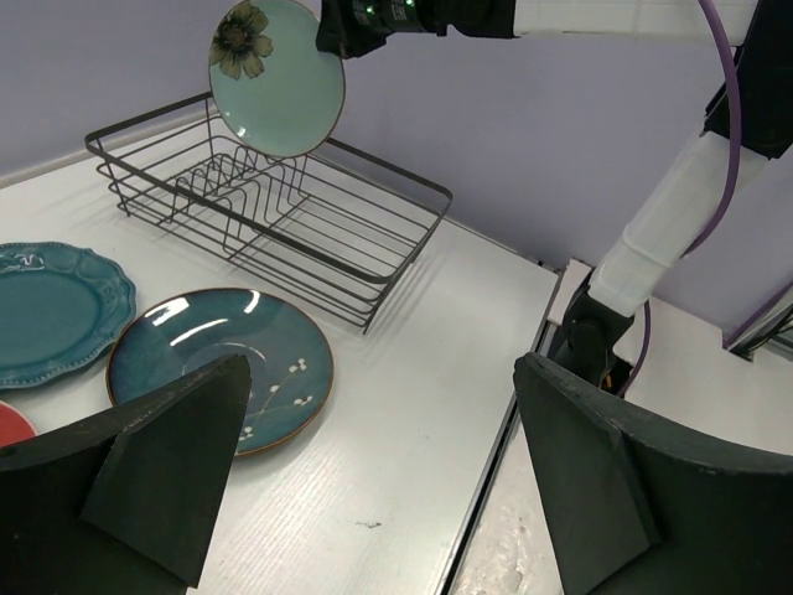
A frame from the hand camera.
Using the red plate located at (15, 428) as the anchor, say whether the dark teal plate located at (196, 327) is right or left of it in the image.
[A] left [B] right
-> B
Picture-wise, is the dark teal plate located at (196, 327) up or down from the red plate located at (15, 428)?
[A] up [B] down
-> A
